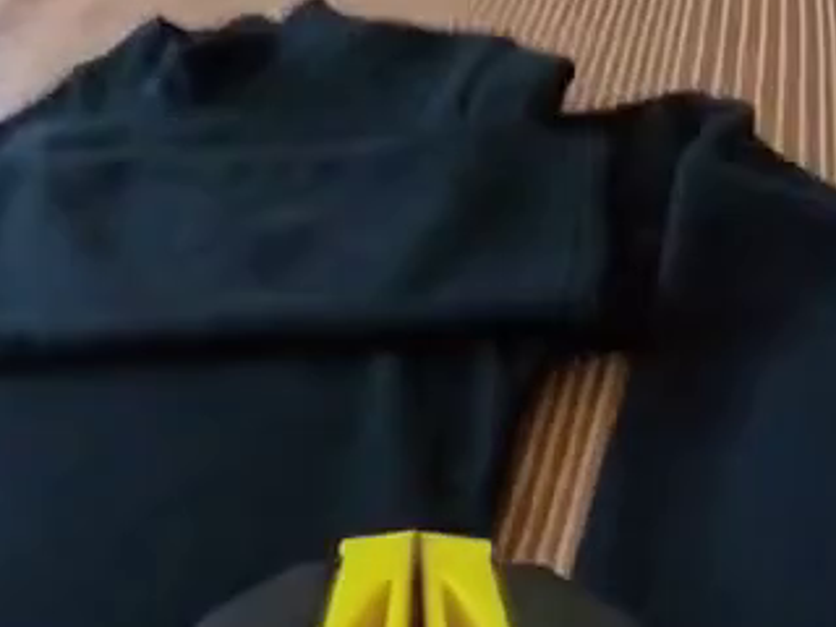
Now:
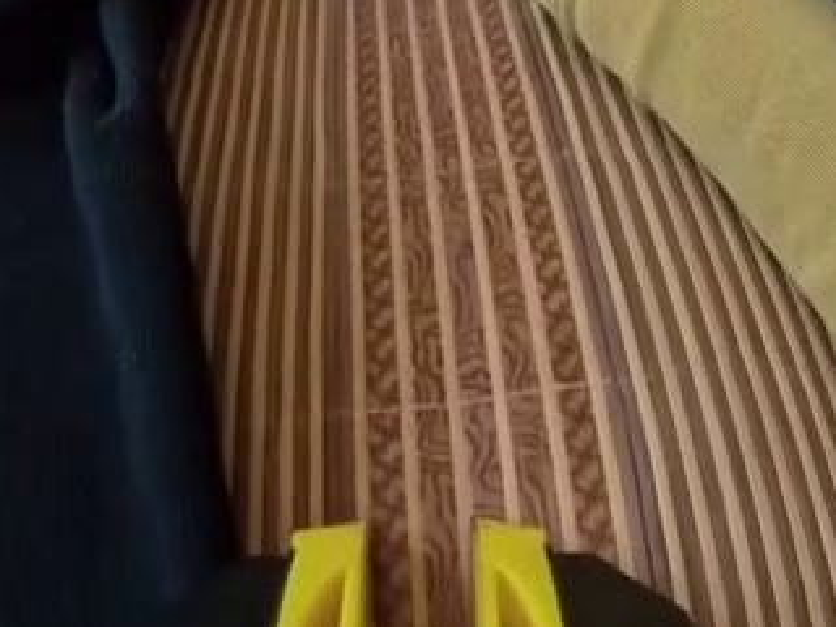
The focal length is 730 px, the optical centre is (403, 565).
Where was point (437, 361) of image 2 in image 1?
out of view
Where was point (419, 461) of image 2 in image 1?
out of view
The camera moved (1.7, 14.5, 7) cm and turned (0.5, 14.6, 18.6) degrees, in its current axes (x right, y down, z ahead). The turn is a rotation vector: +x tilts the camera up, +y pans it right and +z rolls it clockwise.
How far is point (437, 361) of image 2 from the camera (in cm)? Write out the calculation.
Match in image 1: out of view, so can't triangulate
Estimated depth ≈ 20.6 cm
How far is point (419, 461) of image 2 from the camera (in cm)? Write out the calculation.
Match in image 1: out of view, so can't triangulate
Estimated depth ≈ 19.7 cm
